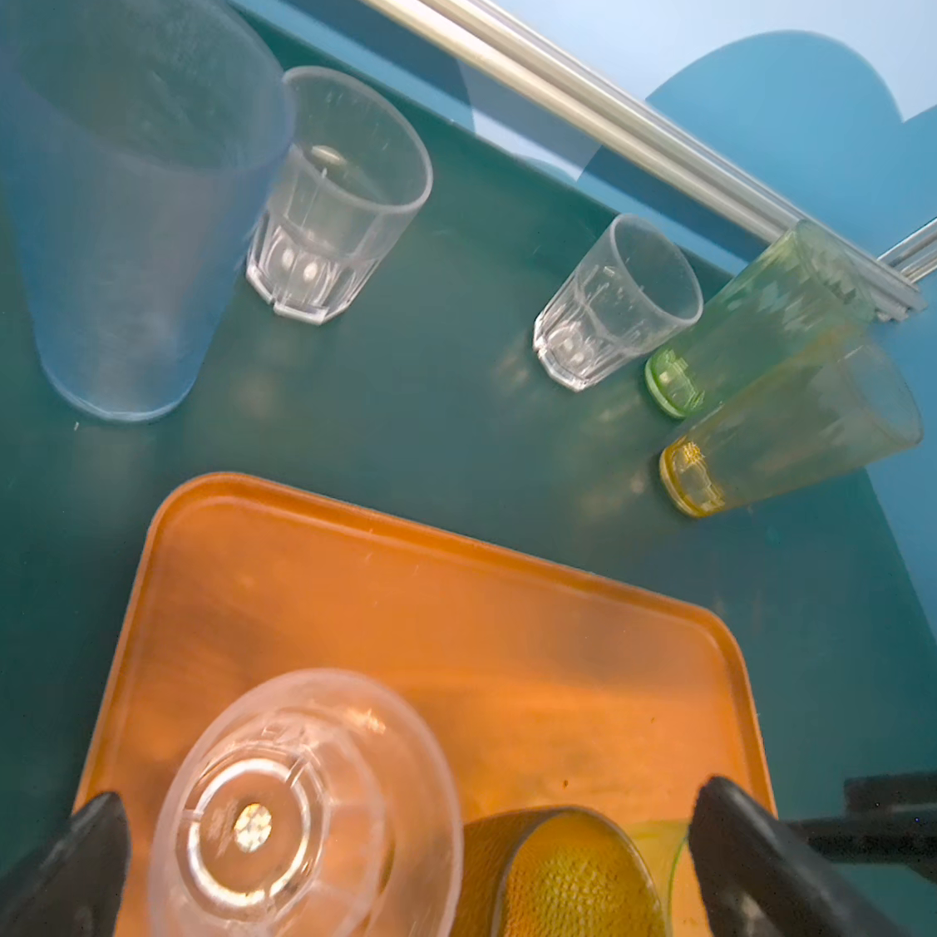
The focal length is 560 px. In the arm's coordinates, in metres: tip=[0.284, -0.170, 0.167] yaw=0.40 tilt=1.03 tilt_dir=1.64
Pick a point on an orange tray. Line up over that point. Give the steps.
Orange tray: at (577, 685)
Going straight down, the gripper lands at: (214, 812)
Error right in the picture ≈ 0.191 m
Error up in the picture ≈ 0.057 m
Picture right, in the arm's axes = (cos(yaw), sin(yaw)) = (cos(0.40), sin(0.40)) = (0.921, 0.389)
Picture up, in the arm's axes = (-sin(yaw), cos(yaw)) = (-0.389, 0.921)
Move = error right · picture right + error up · picture up = 0.191 · (0.921, 0.389) + 0.057 · (-0.389, 0.921) = (0.154, 0.127) m
Target = tip + move = (0.284, -0.170) + (0.154, 0.127) = (0.438, -0.043) m
Length of the move = √(0.154² + 0.127²) = 0.200 m
Lined up already (within 0.02 m)? 0.200 ≥ 0.02, so no
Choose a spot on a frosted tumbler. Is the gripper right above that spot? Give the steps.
Frosted tumbler: at (382, 162)
Going straight down, the gripper lands at: (214, 812)
Error right in the picture ≈ 0.031 m
Error up in the picture ≈ 0.290 m
Picture right, in the arm's axes = (cos(yaw), sin(yaw)) = (cos(0.40), sin(0.40)) = (0.921, 0.389)
Picture up, in the arm's axes = (-sin(yaw), cos(yaw)) = (-0.389, 0.921)
Move = error right · picture right + error up · picture up = 0.031 · (0.921, 0.389) + 0.290 · (-0.389, 0.921) = (-0.084, 0.279) m
Target = tip + move = (0.284, -0.170) + (-0.084, 0.279) = (0.200, 0.109) m
Length of the move = √((-0.084)² + 0.279²) = 0.291 m
Lined up (within 0.02 m)? 0.291 ≥ 0.02, so no
